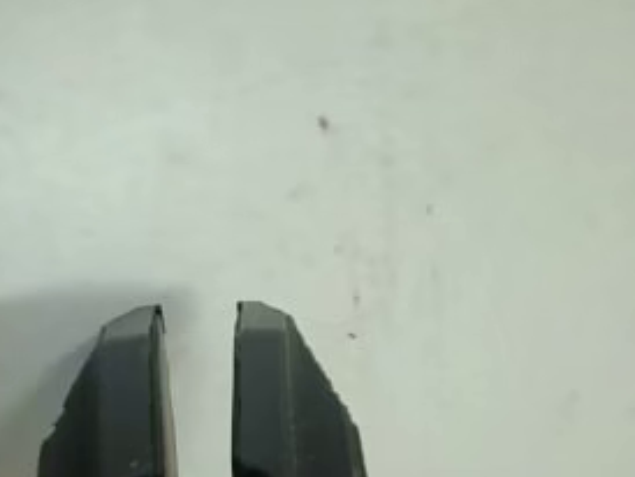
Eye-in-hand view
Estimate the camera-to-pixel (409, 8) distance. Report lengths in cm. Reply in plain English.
The range from the camera to pixel (409, 8) is 15 cm.
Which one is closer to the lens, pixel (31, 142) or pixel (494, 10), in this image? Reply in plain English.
Weighing pixel (31, 142) against pixel (494, 10) for camera distance, the nearer is pixel (31, 142).
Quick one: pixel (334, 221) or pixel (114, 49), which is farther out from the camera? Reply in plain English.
From the camera's viewpoint, the farther of pixel (114, 49) and pixel (334, 221) is pixel (334, 221).
